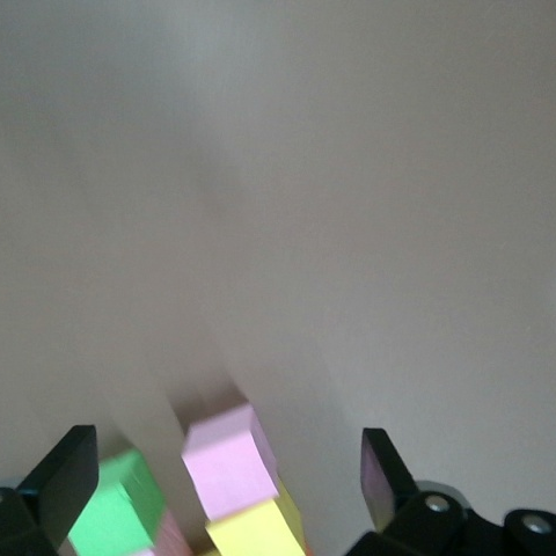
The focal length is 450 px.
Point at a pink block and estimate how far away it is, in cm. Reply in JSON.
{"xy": [228, 458], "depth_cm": 35.4}
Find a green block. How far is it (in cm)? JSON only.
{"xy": [118, 524], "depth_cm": 36.5}
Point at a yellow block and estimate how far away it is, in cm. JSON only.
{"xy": [268, 529], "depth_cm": 35.8}
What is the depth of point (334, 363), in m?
0.415
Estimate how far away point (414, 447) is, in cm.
42.5
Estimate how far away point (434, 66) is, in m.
0.385
